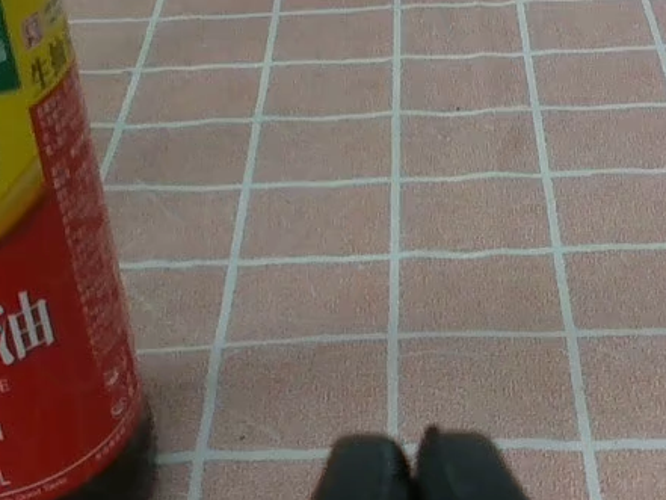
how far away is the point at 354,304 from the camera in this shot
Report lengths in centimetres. 41.0 centimetres.
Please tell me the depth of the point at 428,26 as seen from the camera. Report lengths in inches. 21.4 inches.
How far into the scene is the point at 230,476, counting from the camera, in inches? 14.2 inches.
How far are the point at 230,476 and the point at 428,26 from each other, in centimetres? 24.5 centimetres.
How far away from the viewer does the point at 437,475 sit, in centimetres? 10.5 centimetres.
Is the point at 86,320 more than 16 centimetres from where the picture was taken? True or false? True.
